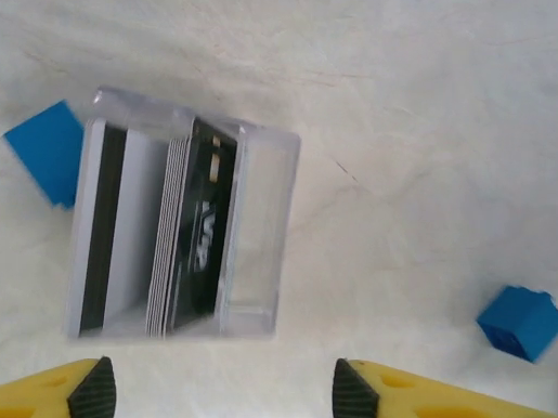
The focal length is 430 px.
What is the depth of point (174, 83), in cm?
23.8
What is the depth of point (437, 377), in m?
0.306
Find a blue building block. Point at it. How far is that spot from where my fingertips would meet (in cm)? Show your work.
Where the fingertips would meet: at (223, 382), depth ≈ 9.3 cm
Blue building block: at (521, 322), depth ≈ 28.5 cm
Forward = object depth - fingertip depth = 28.5 - 9.3 = 19.2 cm
Right of the fingertips ≈ 20.3 cm
Down from the fingertips ≈ 3.3 cm
Straight-line distance = √(forward² + right² + down²) = √(19.2² + 20.3² + 3.3²) = 28.1 cm
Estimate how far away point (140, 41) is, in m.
0.230
